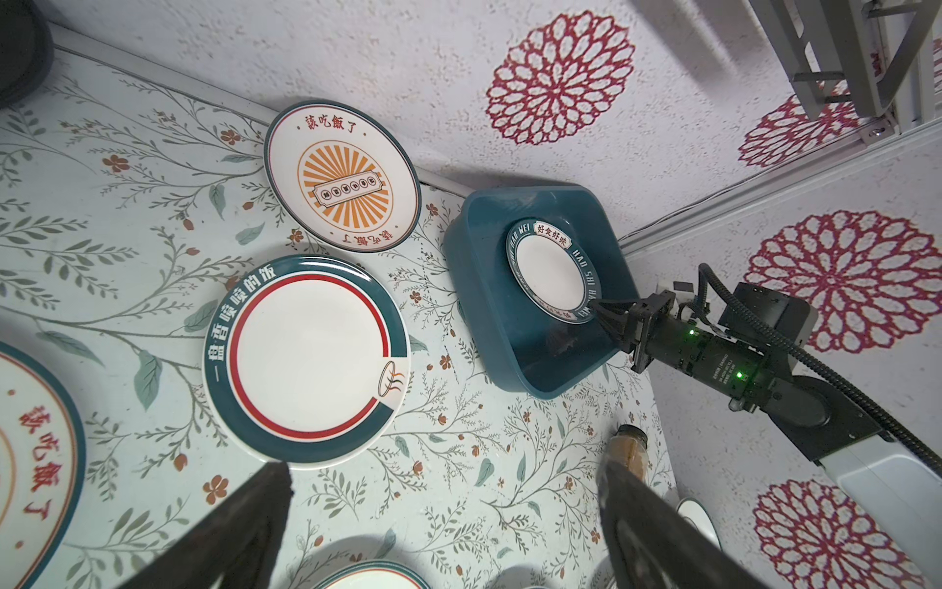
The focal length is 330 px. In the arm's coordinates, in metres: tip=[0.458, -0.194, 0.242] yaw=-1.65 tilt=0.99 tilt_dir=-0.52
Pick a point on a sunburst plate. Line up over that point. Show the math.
Sunburst plate: pixel (342, 176)
Where the gripper would land: (287, 455)
Error right in the picture ≈ 0.015 m
Error up in the picture ≈ 0.275 m
Picture right, in the arm's axes = (cos(yaw), sin(yaw)) = (cos(-1.65), sin(-1.65)) = (-0.079, -0.997)
Picture up, in the arm's axes = (-sin(yaw), cos(yaw)) = (0.997, -0.079)
Move = error right × picture right + error up × picture up = 0.015 × (-0.079, -0.997) + 0.275 × (0.997, -0.079) = (0.273, -0.037) m
New position = tip + move = (0.458, -0.194) + (0.273, -0.037) = (0.731, -0.231) m
Distance to move = √(0.273² + (-0.037)²) = 0.275 m
Lined up before the move (within 0.02 m)? 0.275 ≥ 0.02, so no
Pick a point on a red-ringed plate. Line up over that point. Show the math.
Red-ringed plate: pixel (306, 356)
Where the gripper would land: (287, 455)
Error right in the picture ≈ 0.006 m
Error up in the picture ≈ 0.079 m
Picture right, in the arm's axes = (cos(yaw), sin(yaw)) = (cos(-1.65), sin(-1.65)) = (-0.079, -0.997)
Picture up, in the arm's axes = (-sin(yaw), cos(yaw)) = (0.997, -0.079)
Move = error right × picture right + error up × picture up = 0.006 × (-0.079, -0.997) + 0.079 × (0.997, -0.079) = (0.078, -0.012) m
New position = tip + move = (0.458, -0.194) + (0.078, -0.012) = (0.536, -0.206) m
Distance to move = √(0.078² + (-0.012)²) = 0.079 m
Lined up before the move (within 0.02 m)? 0.079 ≥ 0.02, so no
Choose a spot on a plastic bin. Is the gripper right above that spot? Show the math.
Plastic bin: pixel (474, 264)
Where the gripper would land: (287, 455)
Error right in the picture ≈ 0.157 m
Error up in the picture ≈ 0.181 m
Picture right, in the arm's axes = (cos(yaw), sin(yaw)) = (cos(-1.65), sin(-1.65)) = (-0.079, -0.997)
Picture up, in the arm's axes = (-sin(yaw), cos(yaw)) = (0.997, -0.079)
Move = error right × picture right + error up × picture up = 0.157 × (-0.079, -0.997) + 0.181 × (0.997, -0.079) = (0.168, -0.171) m
New position = tip + move = (0.458, -0.194) + (0.168, -0.171) = (0.626, -0.365) m
Distance to move = √(0.168² + (-0.171)²) = 0.240 m
Lined up (within 0.02 m)? 0.240 ≥ 0.02, so no
